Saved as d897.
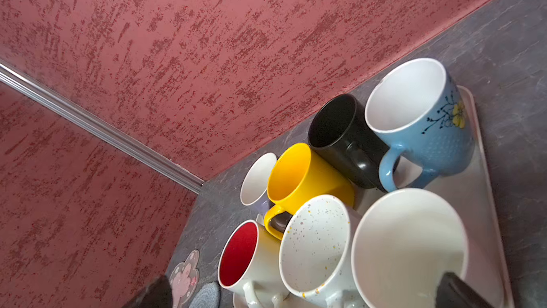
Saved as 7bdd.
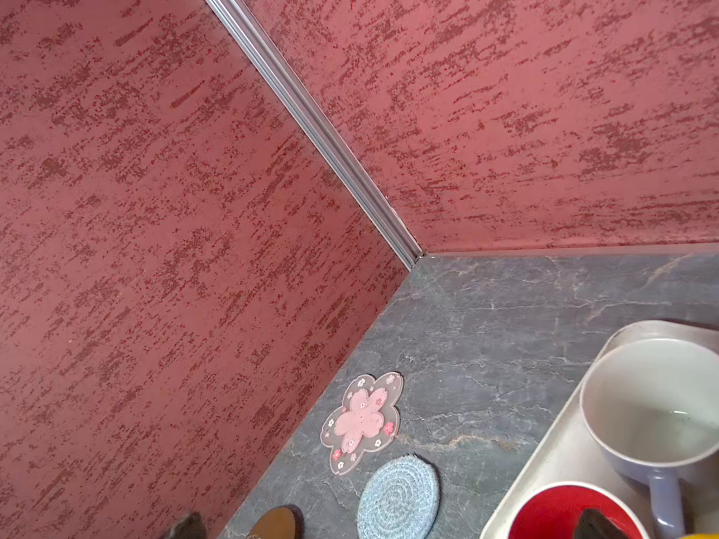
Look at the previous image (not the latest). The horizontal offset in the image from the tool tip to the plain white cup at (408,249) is nine centimetres right.
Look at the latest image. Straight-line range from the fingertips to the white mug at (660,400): twenty-nine centimetres.
